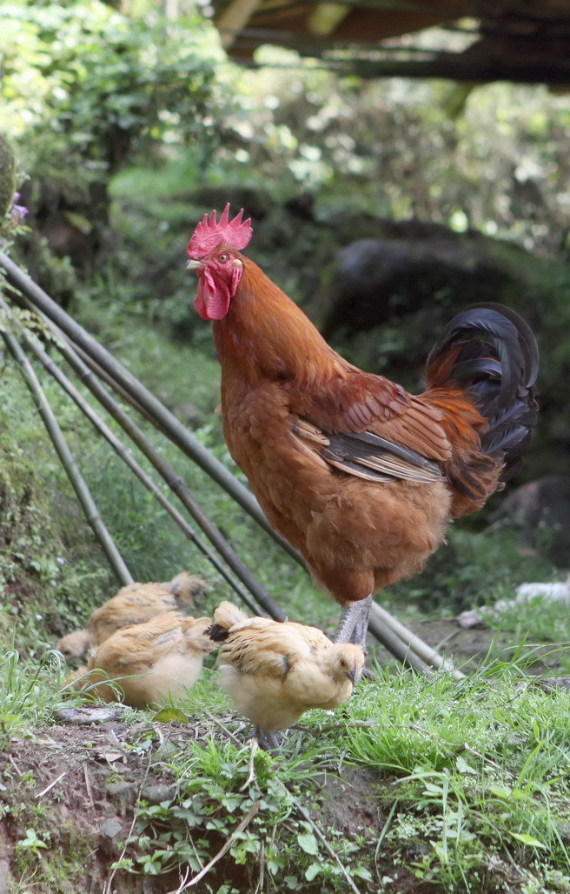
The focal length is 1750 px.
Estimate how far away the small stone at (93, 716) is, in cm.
750.4
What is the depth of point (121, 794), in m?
6.45
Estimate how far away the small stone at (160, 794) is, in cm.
639.1
